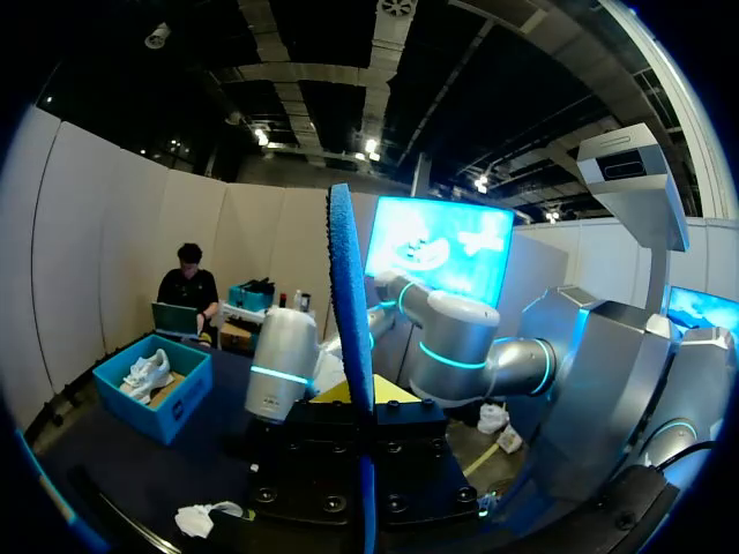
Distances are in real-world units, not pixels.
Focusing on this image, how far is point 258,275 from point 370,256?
133.5 centimetres

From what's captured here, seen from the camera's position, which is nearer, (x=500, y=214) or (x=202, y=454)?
(x=202, y=454)

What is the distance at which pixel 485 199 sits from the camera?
5771 millimetres

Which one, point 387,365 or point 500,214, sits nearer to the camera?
point 500,214

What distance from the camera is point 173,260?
6.645ft

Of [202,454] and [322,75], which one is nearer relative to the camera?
[202,454]

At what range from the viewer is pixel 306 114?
13.561 ft

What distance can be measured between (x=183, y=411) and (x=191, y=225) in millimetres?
2403

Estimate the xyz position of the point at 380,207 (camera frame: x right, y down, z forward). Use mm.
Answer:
(104, -603, 1886)

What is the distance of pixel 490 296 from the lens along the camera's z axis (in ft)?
4.760

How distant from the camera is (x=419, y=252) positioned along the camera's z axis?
1721 millimetres

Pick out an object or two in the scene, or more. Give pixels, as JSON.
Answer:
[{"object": "insole", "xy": [351, 335]}]

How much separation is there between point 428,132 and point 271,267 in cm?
411.7

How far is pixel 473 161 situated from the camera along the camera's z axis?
462.2 cm

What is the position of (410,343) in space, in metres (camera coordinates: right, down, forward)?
(0.412, 0.581, 2.269)

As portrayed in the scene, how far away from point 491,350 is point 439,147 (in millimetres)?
5466

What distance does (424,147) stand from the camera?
4785mm

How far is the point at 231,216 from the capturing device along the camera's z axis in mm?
2470
